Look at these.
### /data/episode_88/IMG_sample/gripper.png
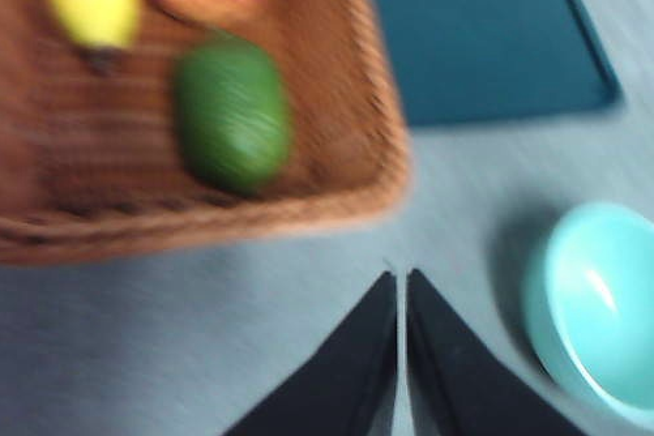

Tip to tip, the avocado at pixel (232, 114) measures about 8.3 centimeters.
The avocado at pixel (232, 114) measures 5.4 centimeters across.
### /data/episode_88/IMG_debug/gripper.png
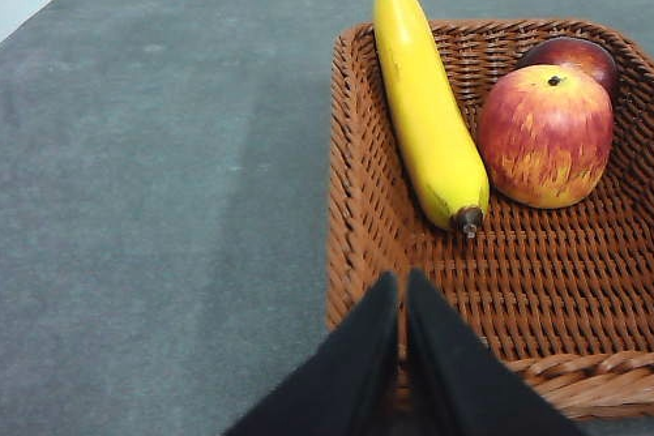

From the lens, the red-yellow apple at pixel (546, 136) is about 29.0 centimeters away.
